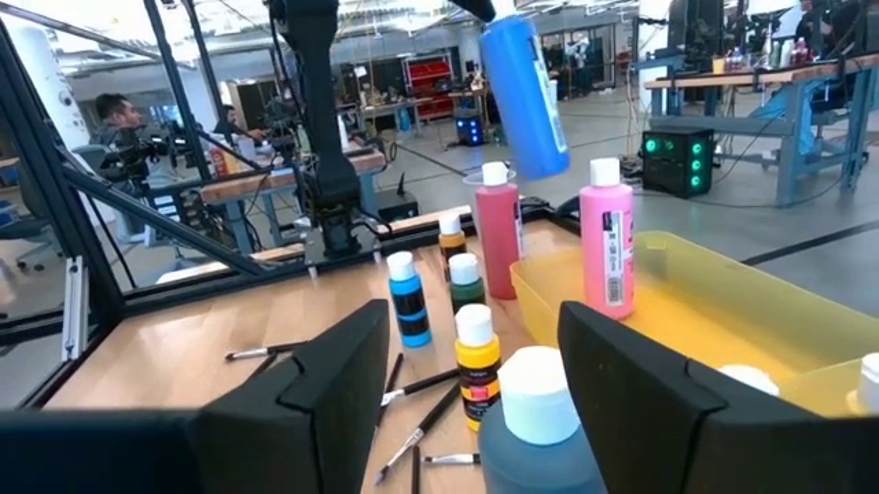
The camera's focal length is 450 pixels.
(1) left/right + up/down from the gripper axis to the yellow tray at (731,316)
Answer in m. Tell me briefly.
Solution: Shift 0.267 metres to the right and 0.156 metres down.
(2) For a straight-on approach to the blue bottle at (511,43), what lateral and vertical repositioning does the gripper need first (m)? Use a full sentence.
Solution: Move 0.051 metres to the right and 0.082 metres up to align with the blue bottle at (511,43).
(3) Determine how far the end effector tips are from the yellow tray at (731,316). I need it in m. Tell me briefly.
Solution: The gap is 0.413 metres.
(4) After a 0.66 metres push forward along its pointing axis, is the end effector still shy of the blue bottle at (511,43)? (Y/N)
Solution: N.
